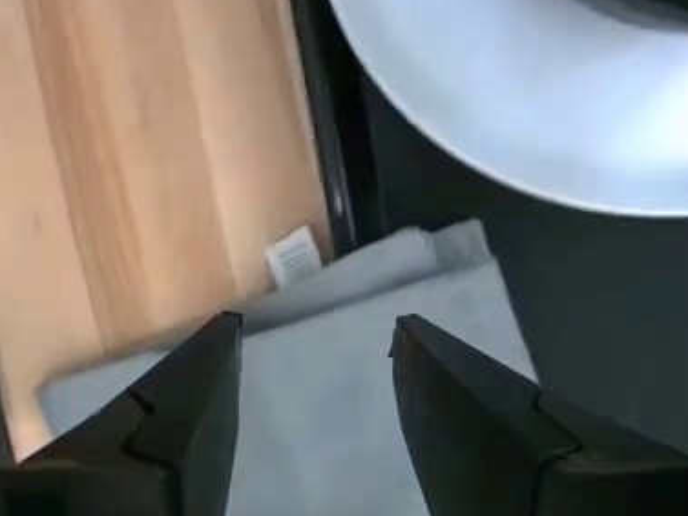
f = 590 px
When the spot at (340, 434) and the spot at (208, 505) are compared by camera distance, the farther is the spot at (340, 434).
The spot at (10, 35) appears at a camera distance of 274 millimetres.
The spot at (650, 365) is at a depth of 266 millimetres.
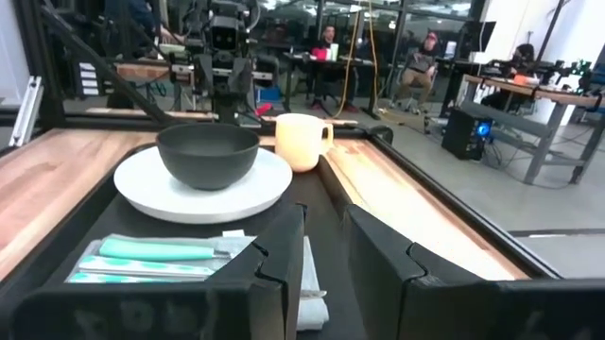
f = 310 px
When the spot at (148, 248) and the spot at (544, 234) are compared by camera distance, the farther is the spot at (544, 234).
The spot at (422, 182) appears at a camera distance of 580 millimetres.
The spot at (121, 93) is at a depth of 659 millimetres.
